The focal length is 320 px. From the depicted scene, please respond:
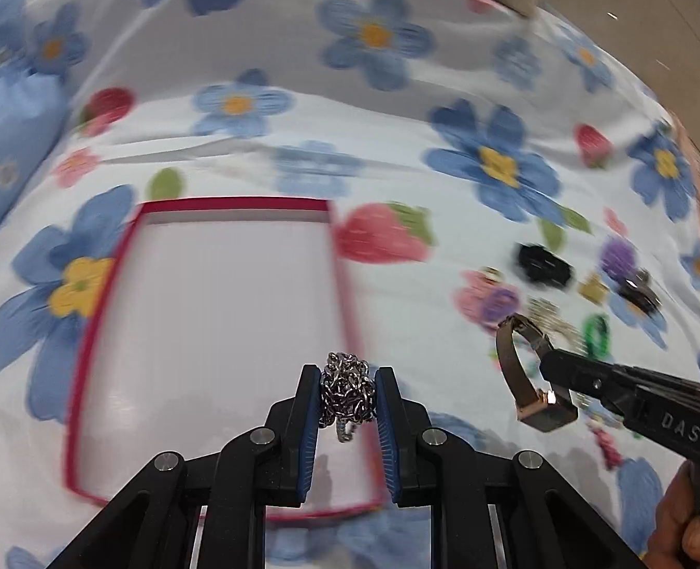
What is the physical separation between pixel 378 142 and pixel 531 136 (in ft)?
1.06

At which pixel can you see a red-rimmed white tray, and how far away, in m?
[103, 318], 0.209 m

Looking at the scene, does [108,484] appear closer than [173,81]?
Yes

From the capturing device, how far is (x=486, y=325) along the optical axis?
28.0 centimetres

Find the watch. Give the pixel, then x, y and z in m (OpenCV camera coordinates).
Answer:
(518, 372), at (0.080, 0.041, 0.133)

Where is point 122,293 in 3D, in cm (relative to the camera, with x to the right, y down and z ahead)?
(-20.7, 0.6, 23.7)

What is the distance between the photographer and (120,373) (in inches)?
7.71

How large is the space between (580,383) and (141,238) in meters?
0.39

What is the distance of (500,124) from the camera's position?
0.48m

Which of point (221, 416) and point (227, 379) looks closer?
point (221, 416)

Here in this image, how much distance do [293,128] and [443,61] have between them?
273mm

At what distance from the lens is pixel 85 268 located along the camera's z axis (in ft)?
0.81

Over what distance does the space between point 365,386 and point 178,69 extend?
513 millimetres

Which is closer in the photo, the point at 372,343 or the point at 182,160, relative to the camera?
the point at 372,343

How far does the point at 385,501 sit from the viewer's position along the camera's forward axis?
16.9cm

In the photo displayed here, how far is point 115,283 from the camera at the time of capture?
23.3 centimetres

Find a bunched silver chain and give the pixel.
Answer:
[346, 390]

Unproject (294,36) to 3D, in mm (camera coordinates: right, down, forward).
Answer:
(-78, -356, 350)

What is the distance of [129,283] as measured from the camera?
247 mm

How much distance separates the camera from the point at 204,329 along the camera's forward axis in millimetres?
240
